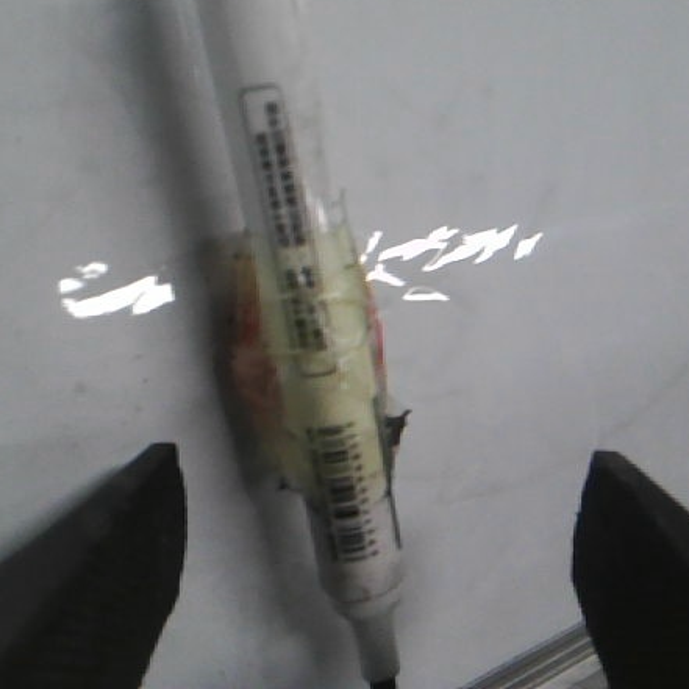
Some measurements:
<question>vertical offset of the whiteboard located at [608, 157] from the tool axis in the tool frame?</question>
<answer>Up by 3.4 cm.</answer>
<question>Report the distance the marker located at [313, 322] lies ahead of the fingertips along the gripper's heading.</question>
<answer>1.0 cm.</answer>
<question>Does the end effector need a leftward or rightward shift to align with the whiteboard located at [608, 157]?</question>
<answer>Right.</answer>
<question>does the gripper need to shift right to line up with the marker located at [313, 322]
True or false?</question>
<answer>False.</answer>
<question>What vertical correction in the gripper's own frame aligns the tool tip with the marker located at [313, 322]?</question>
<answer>Up by 2.5 cm.</answer>
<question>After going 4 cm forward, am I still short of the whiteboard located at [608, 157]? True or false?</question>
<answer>True.</answer>
